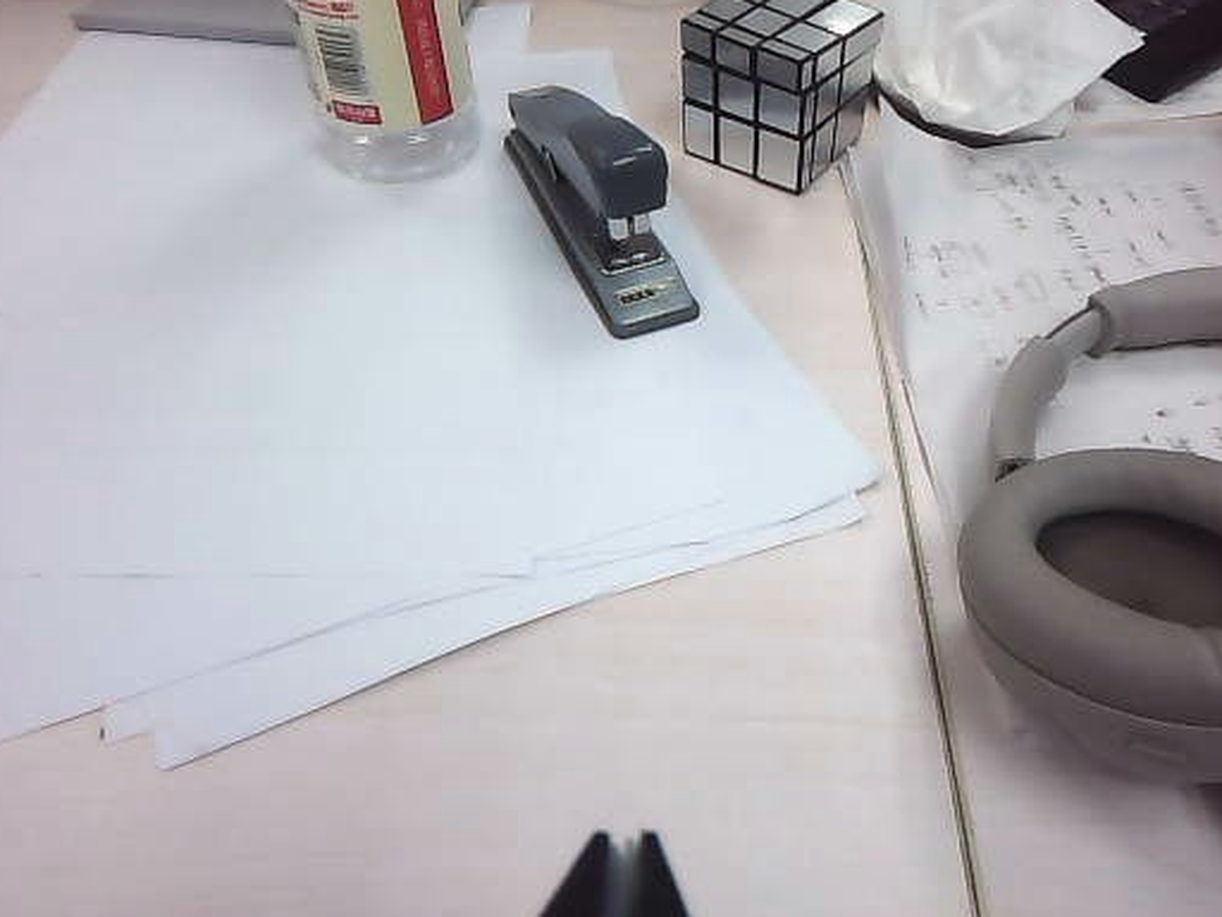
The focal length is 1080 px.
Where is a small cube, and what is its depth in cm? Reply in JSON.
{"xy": [781, 46], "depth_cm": 40.7}
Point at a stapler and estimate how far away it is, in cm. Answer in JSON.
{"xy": [595, 175], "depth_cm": 35.8}
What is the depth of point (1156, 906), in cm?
24.8
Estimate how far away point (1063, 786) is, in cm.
26.7
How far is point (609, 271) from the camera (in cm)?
38.4
